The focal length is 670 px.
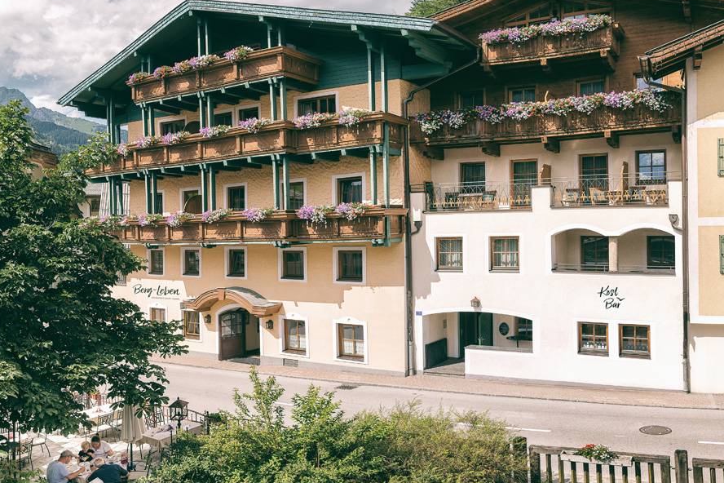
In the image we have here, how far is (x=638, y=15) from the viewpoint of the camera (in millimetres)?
23763

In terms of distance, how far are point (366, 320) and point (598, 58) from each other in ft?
42.4

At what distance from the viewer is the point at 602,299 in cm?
2209

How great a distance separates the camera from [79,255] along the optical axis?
13.9 metres

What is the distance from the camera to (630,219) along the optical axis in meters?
21.7

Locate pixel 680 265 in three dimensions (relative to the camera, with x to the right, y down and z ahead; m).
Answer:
(10.18, 0.77, 21.08)

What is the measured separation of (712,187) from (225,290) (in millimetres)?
19176

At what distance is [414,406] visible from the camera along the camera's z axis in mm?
14841

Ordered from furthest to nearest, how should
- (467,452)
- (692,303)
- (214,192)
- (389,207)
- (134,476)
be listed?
(214,192)
(389,207)
(692,303)
(134,476)
(467,452)

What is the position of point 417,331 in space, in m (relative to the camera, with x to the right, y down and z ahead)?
(2.13, 3.43, 25.49)

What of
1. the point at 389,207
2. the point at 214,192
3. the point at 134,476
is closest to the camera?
the point at 134,476

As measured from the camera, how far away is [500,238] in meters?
24.0

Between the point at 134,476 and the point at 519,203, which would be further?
the point at 519,203

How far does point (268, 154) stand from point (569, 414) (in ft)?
48.3

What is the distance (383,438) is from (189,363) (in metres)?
19.1

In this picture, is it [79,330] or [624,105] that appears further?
[624,105]

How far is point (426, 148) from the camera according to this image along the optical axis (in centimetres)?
2610

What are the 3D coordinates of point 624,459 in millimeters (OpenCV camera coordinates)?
(5591, 4649, 14144)

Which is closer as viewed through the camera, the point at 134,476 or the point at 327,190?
the point at 134,476

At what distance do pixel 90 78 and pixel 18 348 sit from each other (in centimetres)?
2423

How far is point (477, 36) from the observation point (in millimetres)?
26187

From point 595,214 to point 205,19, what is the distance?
18.7 metres

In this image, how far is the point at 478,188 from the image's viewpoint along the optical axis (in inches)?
1033
